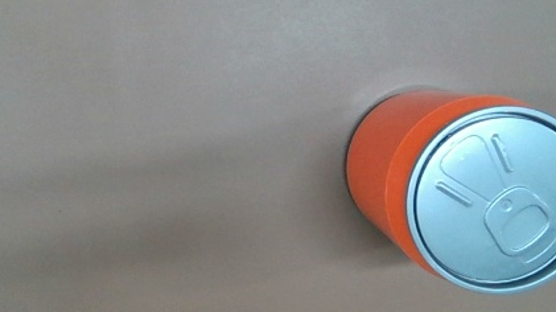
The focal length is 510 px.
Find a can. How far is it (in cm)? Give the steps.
Pixel: (477, 183)
Endpoints: (431, 271), (513, 99)
Size in the image = √((513 − 431)² + (271 − 99)²) = 191 px
Physical size ≈ 16.4 cm
Depth = focal length × physical size / size in the image = 510 × 16.4 / 191 = 43.8 cm
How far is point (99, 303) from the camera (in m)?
0.67
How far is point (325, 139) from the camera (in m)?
0.64
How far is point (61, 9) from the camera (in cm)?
61.7
